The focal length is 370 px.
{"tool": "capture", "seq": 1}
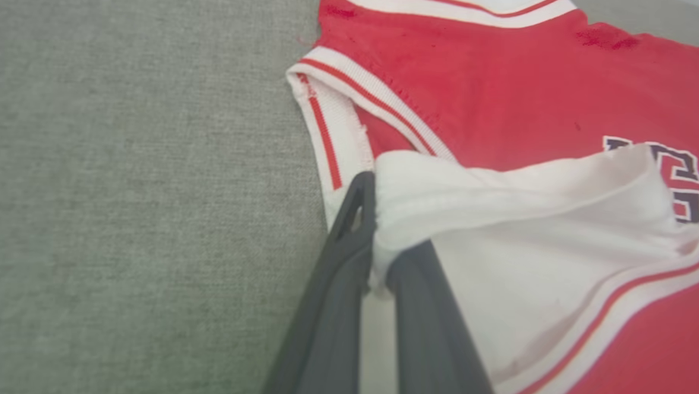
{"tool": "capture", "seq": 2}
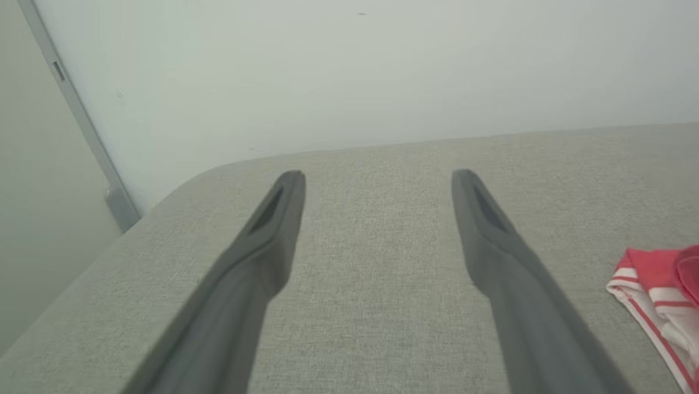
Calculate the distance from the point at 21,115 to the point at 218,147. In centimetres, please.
33.8 cm
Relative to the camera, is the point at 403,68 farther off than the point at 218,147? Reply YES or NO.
NO
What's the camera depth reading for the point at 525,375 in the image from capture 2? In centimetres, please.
6.2 cm
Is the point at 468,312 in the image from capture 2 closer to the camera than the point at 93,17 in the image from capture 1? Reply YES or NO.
NO
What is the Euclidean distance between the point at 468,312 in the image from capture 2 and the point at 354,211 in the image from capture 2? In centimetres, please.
16.3 cm
